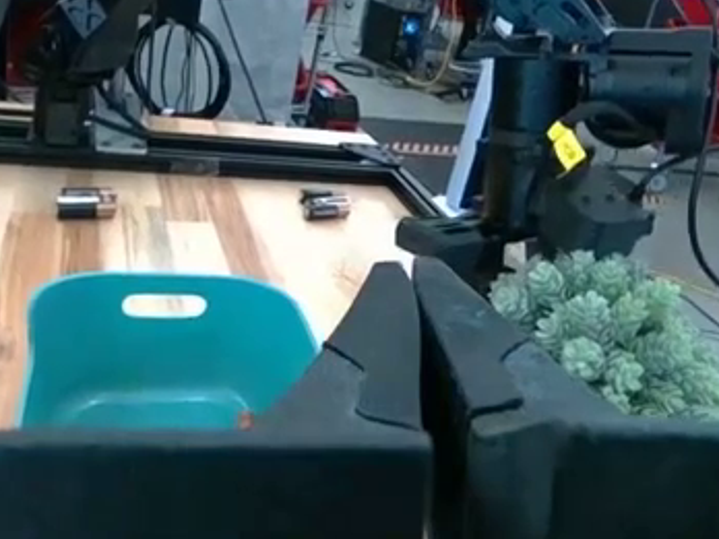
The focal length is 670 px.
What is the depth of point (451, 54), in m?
5.012
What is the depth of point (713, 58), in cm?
40.3
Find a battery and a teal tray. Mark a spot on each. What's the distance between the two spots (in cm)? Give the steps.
Battery: at (87, 203), depth ~ 58.5 cm
Teal tray: at (129, 370), depth ~ 39.4 cm
Difference in the image plane ~ 13.0 cm
Depth difference = 58.5 - 39.4 = 19.1 cm
Straight-line distance = sqrt(difference in the image plane**2 + depth difference**2) = sqrt(13.0**2 + 19.1**2) = 23.1 cm
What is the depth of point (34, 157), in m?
0.657
